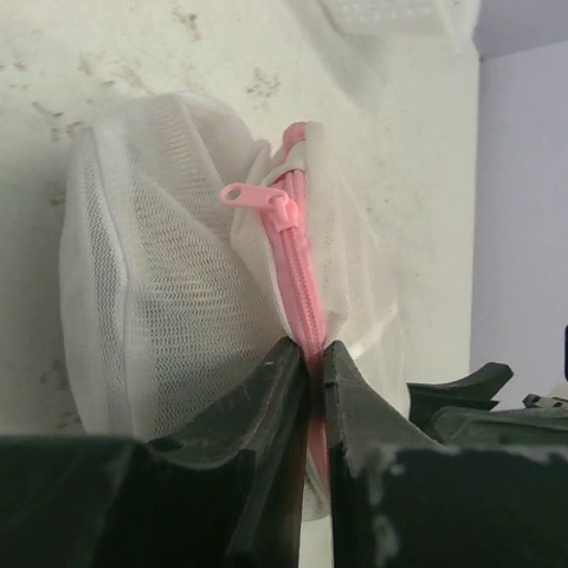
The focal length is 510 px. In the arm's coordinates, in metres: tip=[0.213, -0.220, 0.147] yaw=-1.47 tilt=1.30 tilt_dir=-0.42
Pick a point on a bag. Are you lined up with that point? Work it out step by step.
Bag: pixel (220, 259)
Going straight down, the gripper lands at: (39, 343)
Offset right in the image ≈ -0.014 m (as if seen from straight overhead; perspective puts the point's pixel right of the landing spot)
Offset up in the image ≈ 0.026 m
Image right, in the arm's axes = (cos(yaw), sin(yaw)) = (cos(-1.47), sin(-1.47)) = (0.101, -0.995)
Image up, in the arm's axes = (-sin(yaw), cos(yaw)) = (0.995, 0.101)
Move = offset right × image right + offset up × image up = -0.014 × (0.101, -0.995) + 0.026 × (0.995, 0.101) = (0.024, 0.017) m
Target = tip + move = (0.213, -0.220) + (0.024, 0.017) = (0.237, -0.203) m
Length of the move = √(0.024² + 0.017²) = 0.029 m
Lined up (within 0.02 m)? 0.029 ≥ 0.02, so no
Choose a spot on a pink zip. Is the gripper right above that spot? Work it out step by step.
Pink zip: pixel (279, 200)
Going straight down, the gripper lands at: (39, 343)
Offset right in the image ≈ -0.023 m (as if seen from straight overhead; perspective puts the point's pixel right of the landing spot)
Offset up in the image ≈ 0.038 m
Image right, in the arm's axes = (cos(yaw), sin(yaw)) = (cos(-1.47), sin(-1.47)) = (0.101, -0.995)
Image up, in the arm's axes = (-sin(yaw), cos(yaw)) = (0.995, 0.101)
Move = offset right × image right + offset up × image up = -0.023 × (0.101, -0.995) + 0.038 × (0.995, 0.101) = (0.035, 0.027) m
Target = tip + move = (0.213, -0.220) + (0.035, 0.027) = (0.248, -0.193) m
Length of the move = √(0.035² + 0.027²) = 0.044 m
Lined up (within 0.02 m)? 0.044 ≥ 0.02, so no
